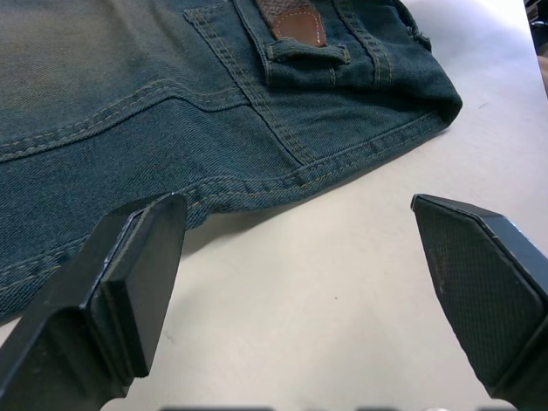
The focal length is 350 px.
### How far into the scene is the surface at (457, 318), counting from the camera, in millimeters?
79mm.

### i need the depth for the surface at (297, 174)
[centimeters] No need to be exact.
18cm.

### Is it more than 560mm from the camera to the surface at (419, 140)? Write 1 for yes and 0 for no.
0

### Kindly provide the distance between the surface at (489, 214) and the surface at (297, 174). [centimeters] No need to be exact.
11cm.

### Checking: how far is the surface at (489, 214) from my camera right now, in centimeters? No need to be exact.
7cm.

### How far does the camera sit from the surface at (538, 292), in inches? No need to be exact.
2in.

